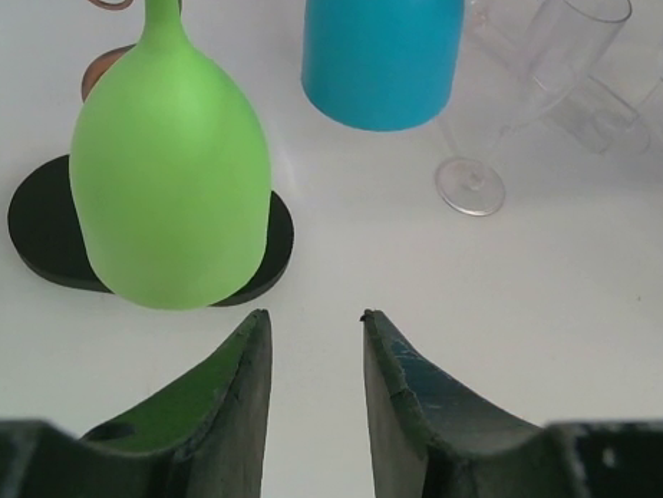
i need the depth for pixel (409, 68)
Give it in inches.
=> 10.2 in
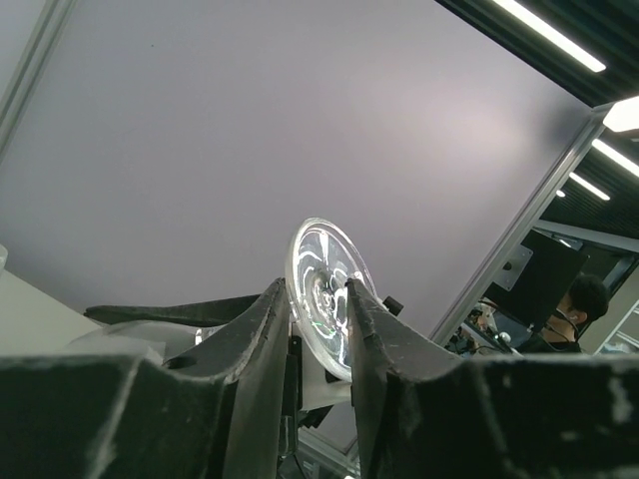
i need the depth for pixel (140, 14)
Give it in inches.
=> 30.5 in
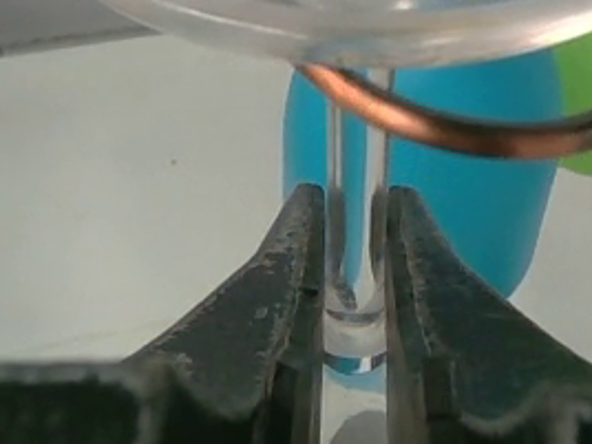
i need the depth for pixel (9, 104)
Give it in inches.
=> 21.6 in
